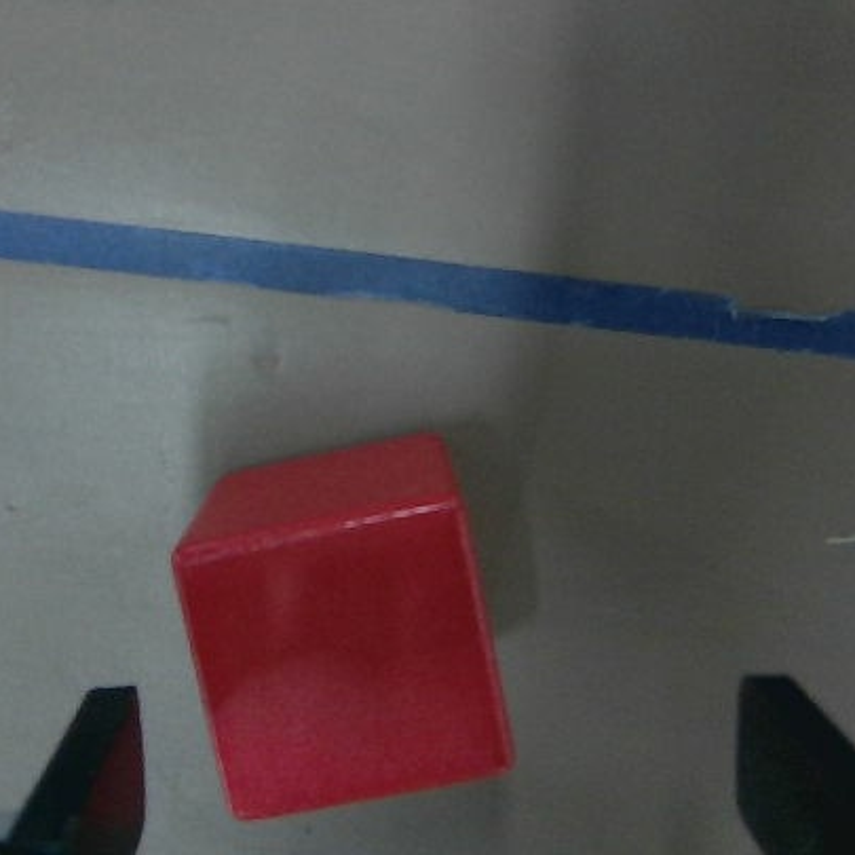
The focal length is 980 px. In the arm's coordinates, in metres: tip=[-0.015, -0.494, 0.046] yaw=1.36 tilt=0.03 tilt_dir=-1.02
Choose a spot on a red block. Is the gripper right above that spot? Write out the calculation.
Red block: pixel (324, 568)
Spot straight below the gripper: (431, 699)
Offset right in the picture ≈ -0.018 m
Offset up in the picture ≈ 0.022 m
Picture right, in the arm's axes = (cos(yaw), sin(yaw)) = (cos(1.36), sin(1.36)) = (0.209, 0.978)
Picture up, in the arm's axes = (-sin(yaw), cos(yaw)) = (-0.978, 0.209)
Move = offset right × picture right + offset up × picture up = -0.018 × (0.209, 0.978) + 0.022 × (-0.978, 0.209) = (-0.025, -0.013) m
Target = tip + move = (-0.015, -0.494) + (-0.025, -0.013) = (-0.040, -0.507) m
Length of the move = √((-0.025)² + (-0.013)²) = 0.028 m
Lined up (within 0.02 m)? 0.028 ≥ 0.02, so no
